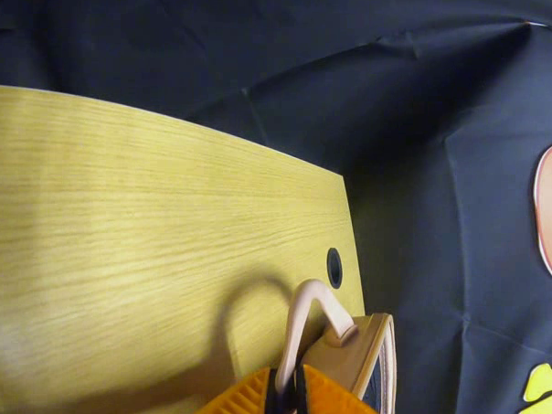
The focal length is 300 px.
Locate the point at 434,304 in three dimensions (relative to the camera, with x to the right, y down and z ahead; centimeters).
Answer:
(24.8, 16.7, 38.0)

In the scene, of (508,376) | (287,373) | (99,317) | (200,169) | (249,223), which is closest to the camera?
(99,317)

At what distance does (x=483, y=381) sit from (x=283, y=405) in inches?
19.61

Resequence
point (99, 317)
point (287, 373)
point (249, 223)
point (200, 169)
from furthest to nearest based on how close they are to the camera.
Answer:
point (249, 223) → point (200, 169) → point (287, 373) → point (99, 317)

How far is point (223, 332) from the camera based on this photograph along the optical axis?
0.142 m

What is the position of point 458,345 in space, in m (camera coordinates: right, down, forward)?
(0.302, 0.252, 0.357)

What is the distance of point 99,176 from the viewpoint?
10.1cm

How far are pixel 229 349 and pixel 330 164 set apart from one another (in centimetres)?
37.5

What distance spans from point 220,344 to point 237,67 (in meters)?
0.427

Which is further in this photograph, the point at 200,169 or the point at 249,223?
the point at 249,223

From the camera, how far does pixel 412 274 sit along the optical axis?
0.397 metres

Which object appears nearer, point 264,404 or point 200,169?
point 264,404

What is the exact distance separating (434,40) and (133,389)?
1.739ft

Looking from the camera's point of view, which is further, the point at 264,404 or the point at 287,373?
the point at 287,373

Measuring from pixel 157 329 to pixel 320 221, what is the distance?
237mm

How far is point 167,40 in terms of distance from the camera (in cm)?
34.8

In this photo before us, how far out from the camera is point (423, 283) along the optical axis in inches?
15.32

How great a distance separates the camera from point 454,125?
1.167 feet

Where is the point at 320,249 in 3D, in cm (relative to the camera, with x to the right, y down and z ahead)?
(4.6, 5.1, 29.7)

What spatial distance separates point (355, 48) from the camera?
14.47 inches

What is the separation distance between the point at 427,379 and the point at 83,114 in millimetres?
593

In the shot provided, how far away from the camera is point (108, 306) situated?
0.299 feet

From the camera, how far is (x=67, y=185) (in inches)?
3.45
